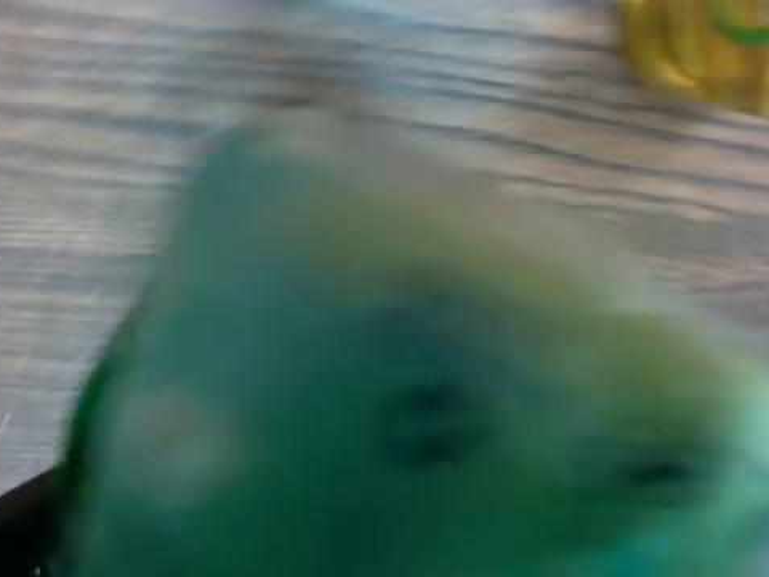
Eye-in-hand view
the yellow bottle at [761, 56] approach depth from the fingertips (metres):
0.03
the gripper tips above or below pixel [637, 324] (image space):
below
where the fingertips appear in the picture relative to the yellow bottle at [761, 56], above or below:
below
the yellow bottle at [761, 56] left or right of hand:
right
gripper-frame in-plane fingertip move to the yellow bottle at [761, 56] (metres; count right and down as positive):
0.07, -0.07
